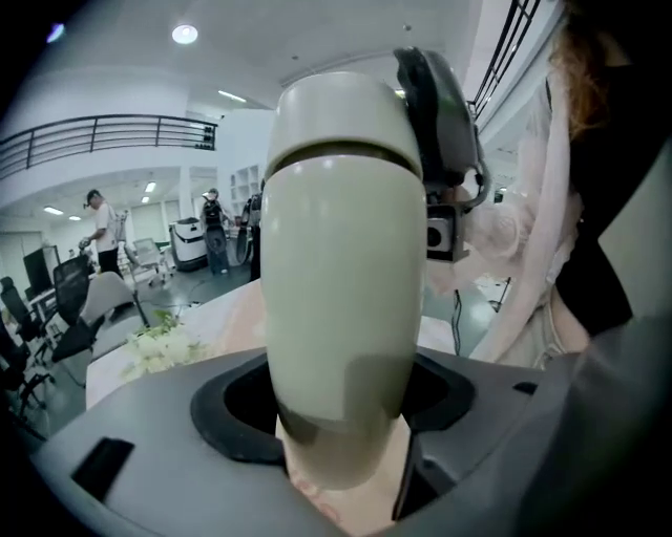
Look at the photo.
Which sits closer to the camera, point 238,374 or point 245,348, in this frame?
Point 238,374
Determine whether point 260,305 or point 198,224 is closer to the camera.
Point 260,305
Tell me how far into the scene point 260,371 sits, measured from the camera. (in mm)
About 133 mm
what is distance between point 238,374 and point 260,371
(in mm)
About 25 mm
Depth of point 267,141 from the viewer? (in mm)
About 2297 mm
What's the as-the-crow-flies distance from point 245,348 to point 267,141? (in mm)
About 3376 mm
If I drew a straight line from point 260,305 to point 198,224, how long would it be? (in mm)
About 3540 mm
